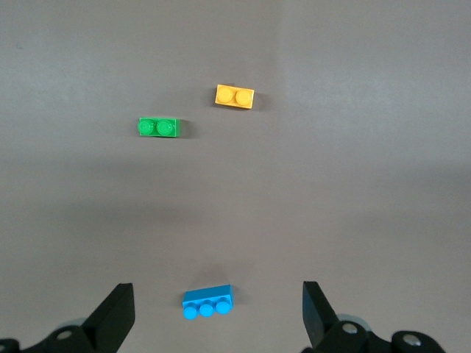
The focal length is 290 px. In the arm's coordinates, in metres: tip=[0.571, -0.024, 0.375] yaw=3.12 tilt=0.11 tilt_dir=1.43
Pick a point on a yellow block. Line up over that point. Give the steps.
Yellow block: pixel (234, 97)
Spot straight below the gripper: (234, 172)
Offset right in the image ≈ 0.003 m
Offset up in the image ≈ 0.134 m
Image right, in the arm's axes = (cos(yaw), sin(yaw)) = (cos(3.12), sin(3.12)) = (-1.000, 0.022)
Image up, in the arm's axes = (-sin(yaw), cos(yaw)) = (-0.022, -1.000)
Move = offset right × image right + offset up × image up = 0.003 × (-1.000, 0.022) + 0.134 × (-0.022, -1.000) = (-0.006, -0.134) m
New position = tip + move = (0.571, -0.024) + (-0.006, -0.134) = (0.565, -0.158) m
Distance to move = √((-0.006)² + (-0.134)²) = 0.134 m
Lined up already (within 0.02 m)? 0.134 ≥ 0.02, so no
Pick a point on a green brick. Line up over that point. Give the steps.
Green brick: pixel (159, 127)
Spot straight below the gripper: (234, 172)
Offset right in the image ≈ -0.123 m
Offset up in the image ≈ 0.087 m
Image right, in the arm's axes = (cos(yaw), sin(yaw)) = (cos(3.12), sin(3.12)) = (-1.000, 0.022)
Image up, in the arm's axes = (-sin(yaw), cos(yaw)) = (-0.022, -1.000)
Move = offset right × image right + offset up × image up = -0.123 × (-1.000, 0.022) + 0.087 × (-0.022, -1.000) = (0.121, -0.090) m
New position = tip + move = (0.571, -0.024) + (0.121, -0.090) = (0.692, -0.114) m
Distance to move = √(0.121² + (-0.090)²) = 0.151 m
Lined up already (within 0.02 m)? 0.151 ≥ 0.02, so no
